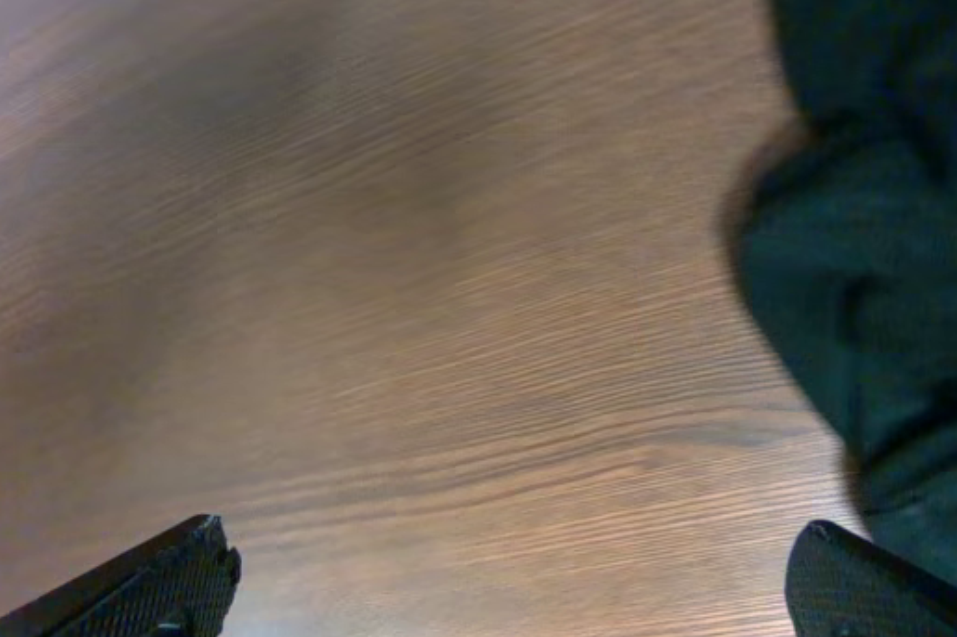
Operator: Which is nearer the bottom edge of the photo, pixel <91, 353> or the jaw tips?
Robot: the jaw tips
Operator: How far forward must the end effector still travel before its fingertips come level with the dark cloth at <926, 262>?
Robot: 0.154 m
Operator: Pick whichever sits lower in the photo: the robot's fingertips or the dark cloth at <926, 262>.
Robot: the robot's fingertips
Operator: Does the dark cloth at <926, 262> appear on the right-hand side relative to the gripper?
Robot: yes
